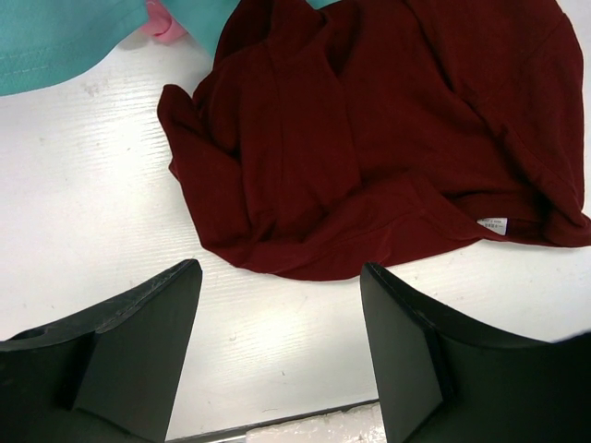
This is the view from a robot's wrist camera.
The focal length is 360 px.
How far is the spot at pixel <320, 356> from where the picture was taken? Give it in mm. Format: JSON
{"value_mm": 337}

depth of the spot at pixel <294, 293>
Give it in mm. Format: JSON
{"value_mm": 333}

Give me the direct distance from the spot at pixel <446, 118> to the spot at pixel <317, 389>. Give it in mm. Format: JSON
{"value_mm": 269}

depth of the spot at pixel <446, 118>
Give it in mm. Format: JSON
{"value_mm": 304}

How far would I have to move to get from the spot at pixel <435, 177> to the spot at pixel <320, 356> in a straight line? Give it in mm. Format: JSON
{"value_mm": 192}

how far is the spot at pixel <294, 293> from the spot at pixel <209, 239> in real life
Give it in mm. Format: JSON
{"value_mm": 94}

How far does the spot at pixel <435, 177> lie from the point of view of this shot? Give it in mm. Format: JSON
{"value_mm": 310}

Judge whether the spot at pixel <317, 389> lies more than 800 mm away from the camera. Format: JSON
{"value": false}

